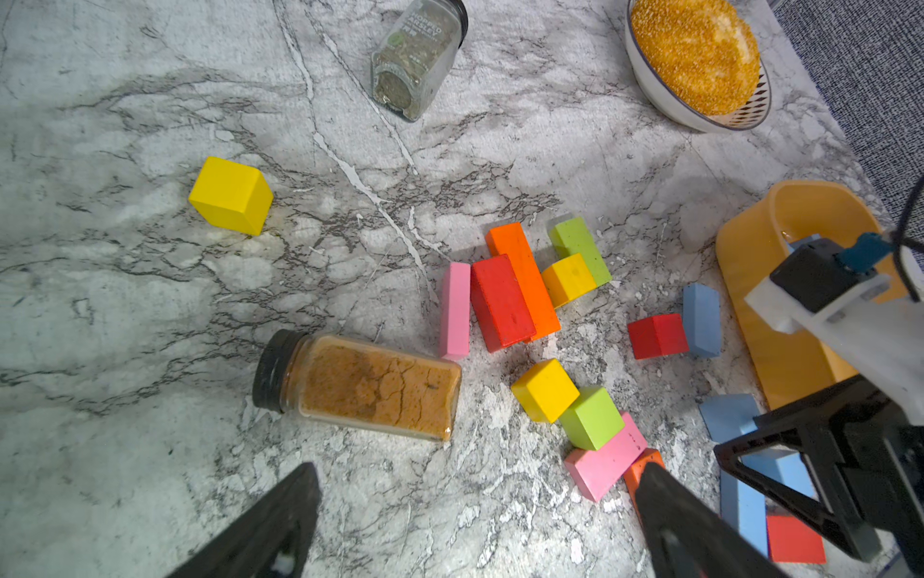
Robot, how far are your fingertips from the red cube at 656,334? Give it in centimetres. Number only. 21.4
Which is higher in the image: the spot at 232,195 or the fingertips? The spot at 232,195.
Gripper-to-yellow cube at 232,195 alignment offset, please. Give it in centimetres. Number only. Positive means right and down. [-14.0, -5.1]
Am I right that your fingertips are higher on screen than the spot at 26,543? Yes.
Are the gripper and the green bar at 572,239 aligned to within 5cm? No.
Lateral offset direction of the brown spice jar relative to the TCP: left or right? left
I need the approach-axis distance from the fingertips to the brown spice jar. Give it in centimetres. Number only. 7.0
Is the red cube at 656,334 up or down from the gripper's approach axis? down
